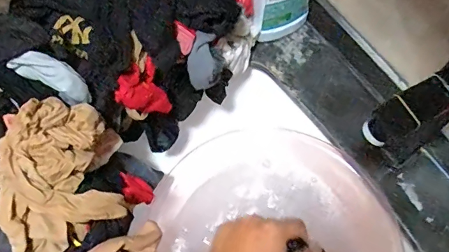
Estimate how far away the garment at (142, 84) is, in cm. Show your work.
Edge pixels: (147, 55), (147, 113)
True span ≈ 7.0 cm
Apparent span = 113 − 55 = 58 px
Focal length ≈ 400 px
Distance = focal length × true span / apparent span = 400 × 7.0 / 58 = 48.3 cm
